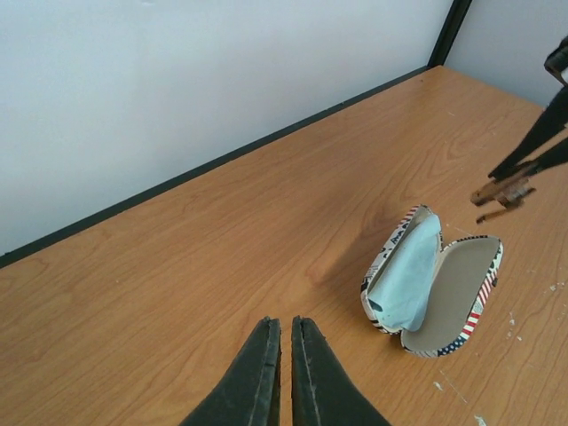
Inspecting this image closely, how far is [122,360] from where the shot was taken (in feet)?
0.90

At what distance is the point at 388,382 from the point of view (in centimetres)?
28.6

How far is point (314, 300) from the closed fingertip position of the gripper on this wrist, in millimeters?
245

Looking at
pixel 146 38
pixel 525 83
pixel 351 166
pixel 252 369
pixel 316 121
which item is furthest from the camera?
pixel 525 83

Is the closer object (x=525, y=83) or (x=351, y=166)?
(x=351, y=166)

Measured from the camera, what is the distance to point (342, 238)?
1.291 feet

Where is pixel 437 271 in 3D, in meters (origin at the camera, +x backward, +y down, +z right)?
(-0.363, 0.060, 0.164)

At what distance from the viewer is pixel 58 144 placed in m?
0.33

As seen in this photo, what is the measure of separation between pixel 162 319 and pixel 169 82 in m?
0.25

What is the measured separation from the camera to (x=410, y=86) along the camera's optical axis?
0.71 meters

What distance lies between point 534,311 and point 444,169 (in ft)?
0.76

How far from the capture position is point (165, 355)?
0.925ft

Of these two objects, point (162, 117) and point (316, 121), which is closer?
point (162, 117)

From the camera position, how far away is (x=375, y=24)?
23.51 inches

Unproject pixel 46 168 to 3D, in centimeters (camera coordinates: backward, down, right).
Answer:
(-33.6, -4.5, -23.0)

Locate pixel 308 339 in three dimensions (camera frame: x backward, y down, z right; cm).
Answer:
(-7.8, 2.8, 0.6)

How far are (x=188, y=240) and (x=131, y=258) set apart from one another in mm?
58

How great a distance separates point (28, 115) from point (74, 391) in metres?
0.23

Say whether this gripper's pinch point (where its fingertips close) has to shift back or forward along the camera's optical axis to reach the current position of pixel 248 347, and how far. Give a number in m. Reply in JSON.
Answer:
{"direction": "back", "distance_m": 0.020}

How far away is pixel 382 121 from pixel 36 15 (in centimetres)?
48.9

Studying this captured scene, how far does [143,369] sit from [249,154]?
0.30 m

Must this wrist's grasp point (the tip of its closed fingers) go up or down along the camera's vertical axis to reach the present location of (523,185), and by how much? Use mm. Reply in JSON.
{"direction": "up", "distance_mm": 53}

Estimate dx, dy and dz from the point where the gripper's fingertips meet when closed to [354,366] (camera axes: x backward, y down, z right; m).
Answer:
(-0.198, 0.094, 0.061)

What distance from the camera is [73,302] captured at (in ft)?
1.00

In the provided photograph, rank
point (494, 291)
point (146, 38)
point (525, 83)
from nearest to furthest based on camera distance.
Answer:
point (146, 38) < point (494, 291) < point (525, 83)

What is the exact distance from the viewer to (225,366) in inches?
11.06

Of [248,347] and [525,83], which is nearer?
[248,347]
